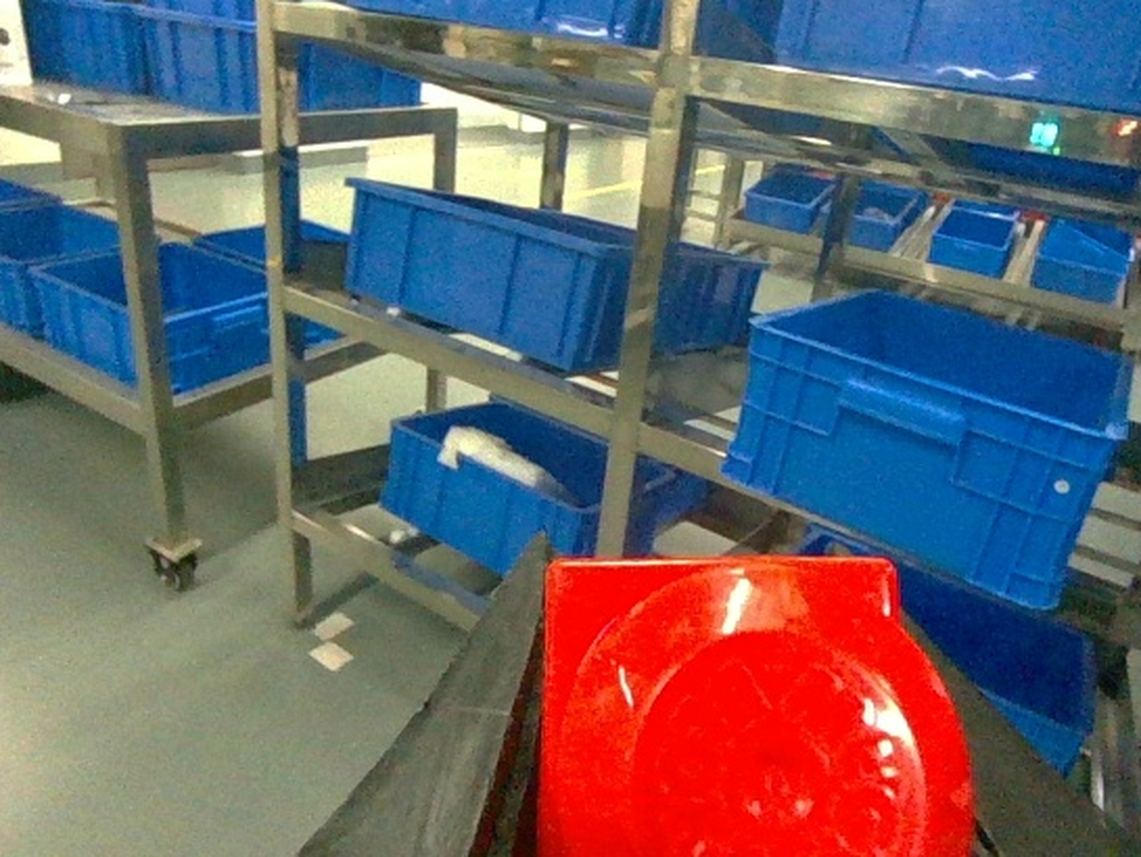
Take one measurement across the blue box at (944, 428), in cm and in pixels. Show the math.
Physical span: about 31.2 cm
Edges: (751, 349), (1095, 490)
Apparent span = sqrt((1095 - 751)^2 + (490 - 349)^2) = 372 px
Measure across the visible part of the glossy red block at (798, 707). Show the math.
Physical span: about 3.4 cm
Edges: (544, 707), (951, 707)
Apparent span = 951 - 544 = 407 px
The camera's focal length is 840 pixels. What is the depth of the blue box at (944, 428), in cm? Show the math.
Distance = focal length * physical span / apparent span = 840 * 31.2 / 372 = 70.5 cm
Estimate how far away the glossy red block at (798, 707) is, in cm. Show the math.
Distance = focal length * physical span / apparent span = 840 * 3.4 / 407 = 7.0 cm
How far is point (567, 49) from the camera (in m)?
0.914
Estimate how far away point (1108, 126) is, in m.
0.657
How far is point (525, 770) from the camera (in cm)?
7.7
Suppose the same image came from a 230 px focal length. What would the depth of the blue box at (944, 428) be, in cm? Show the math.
Distance = focal length * physical span / apparent span = 230 * 31.2 / 372 = 19.3 cm
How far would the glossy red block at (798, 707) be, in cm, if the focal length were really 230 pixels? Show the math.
Distance = focal length * physical span / apparent span = 230 * 3.4 / 407 = 1.9 cm
